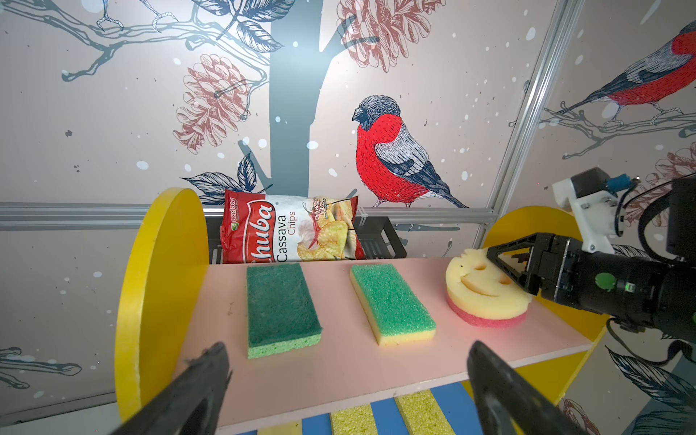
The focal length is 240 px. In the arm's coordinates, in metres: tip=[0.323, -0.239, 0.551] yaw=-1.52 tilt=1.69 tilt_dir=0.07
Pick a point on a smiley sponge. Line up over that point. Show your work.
Smiley sponge: pixel (486, 290)
Where the gripper would land: below the picture
Offset right in the picture ~ 0.203 m
Offset up in the picture ~ 0.197 m
Picture right, in the arm's axes = (cos(yaw), sin(yaw)) = (cos(-1.52), sin(-1.52)) = (0.051, -0.999)
Picture up, in the arm's axes = (-sin(yaw), cos(yaw)) = (0.999, 0.051)
Move = offset right * picture right + offset up * picture up = 0.203 * (0.051, -0.999) + 0.197 * (0.999, 0.051) = (0.207, -0.193) m
New position = tip + move = (0.323, -0.239) + (0.207, -0.193) = (0.530, -0.432) m
Length of the move = sqrt(0.207**2 + (-0.193)**2) = 0.283 m
Already lined up (within 0.02 m)? 0.283 >= 0.02, so no
